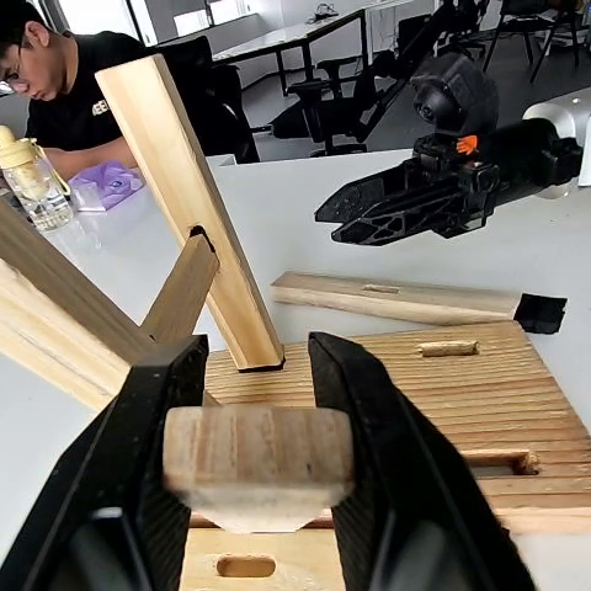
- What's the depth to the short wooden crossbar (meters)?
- Estimated at 0.061 metres.
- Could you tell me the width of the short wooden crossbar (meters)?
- Best guess: 0.031 metres.
